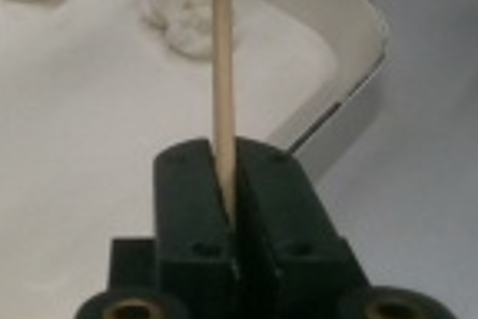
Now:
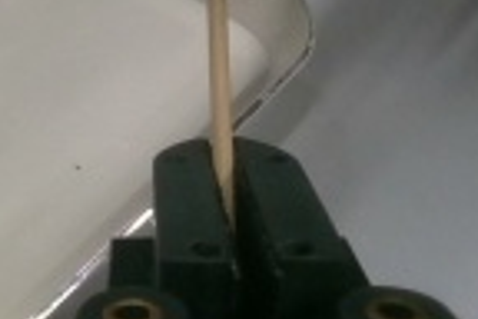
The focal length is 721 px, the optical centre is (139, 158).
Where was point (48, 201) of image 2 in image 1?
[132, 189]
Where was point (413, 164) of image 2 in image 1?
[477, 171]
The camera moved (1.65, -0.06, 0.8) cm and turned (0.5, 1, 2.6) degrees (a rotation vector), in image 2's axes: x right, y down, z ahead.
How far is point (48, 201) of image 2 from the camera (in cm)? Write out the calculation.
In image 1: (132, 189)
Lens distortion: small
Without the rotation = (132, 189) rotated by (-0.5, -1, -2.6) degrees = (121, 196)
Disparity in x = 121 - 48 = 73 px
Pixels from centre = 121 - 139 = -18 px
Depth = (focal length * move right - pixels from centre * move ahead) / disparity = (721 * 1.65 - (-18) * 0.8) / 73 = (1189.65 - (-14.4)) / 73 = 1204.05 / 73 = 16.5 cm
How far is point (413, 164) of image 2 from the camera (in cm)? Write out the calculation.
In image 1: (477, 171)
Lens distortion: small
Without the rotation = (477, 171) rotated by (-0.5, -1, -2.6) degrees = (462, 162)
Disparity in x = 462 - 413 = 49 px
Pixels from centre = 462 - 139 = 323 px
Depth = (focal length * move right - pixels from centre * move ahead) / disparity = (721 * 1.65 - 323 * 0.8) / 49 = (1189.65 - 258.4) / 49 = 931.25 / 49 = 19.0 cm
